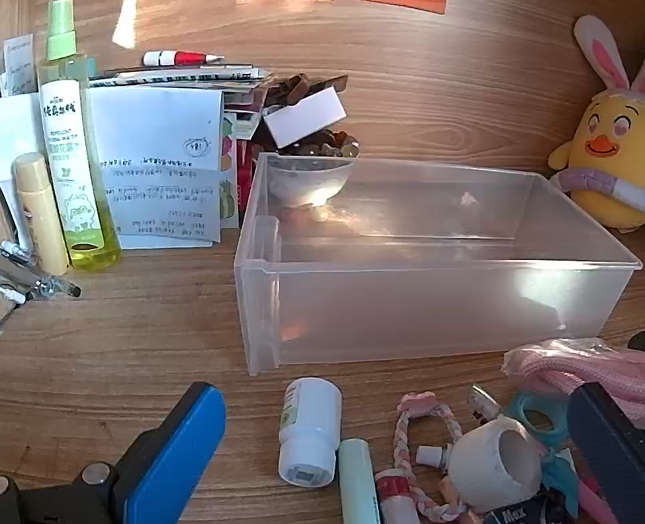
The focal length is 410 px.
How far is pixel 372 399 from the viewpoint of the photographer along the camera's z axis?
0.728 ft

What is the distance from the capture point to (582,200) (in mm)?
412

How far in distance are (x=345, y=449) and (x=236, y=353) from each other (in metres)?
0.100

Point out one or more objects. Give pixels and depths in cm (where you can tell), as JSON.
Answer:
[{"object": "yellow plush chick", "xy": [625, 158], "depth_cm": 35.4}, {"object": "white pill bottle", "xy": [311, 428], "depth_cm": 17.4}, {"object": "pink braided cord", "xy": [416, 459]}, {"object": "clear plastic bin", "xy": [429, 299]}]

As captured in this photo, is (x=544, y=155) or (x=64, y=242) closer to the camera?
(x=64, y=242)

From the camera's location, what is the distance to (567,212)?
0.973 feet

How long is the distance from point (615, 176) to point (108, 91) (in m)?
0.491

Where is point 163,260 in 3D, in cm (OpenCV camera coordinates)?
(-13.5, -0.2, 33.2)

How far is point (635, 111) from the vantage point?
34.7 centimetres

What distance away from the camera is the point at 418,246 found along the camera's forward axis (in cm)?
36.0

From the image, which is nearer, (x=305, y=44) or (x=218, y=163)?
(x=218, y=163)

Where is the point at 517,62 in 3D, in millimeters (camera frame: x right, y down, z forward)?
(227, -247, 420)

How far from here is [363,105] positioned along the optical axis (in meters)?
0.438

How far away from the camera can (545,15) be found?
0.384 meters

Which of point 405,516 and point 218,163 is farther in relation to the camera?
point 218,163

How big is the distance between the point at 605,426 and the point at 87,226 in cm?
33.8

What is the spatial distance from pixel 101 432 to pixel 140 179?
0.649 ft

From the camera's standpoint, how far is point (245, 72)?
1.040 ft
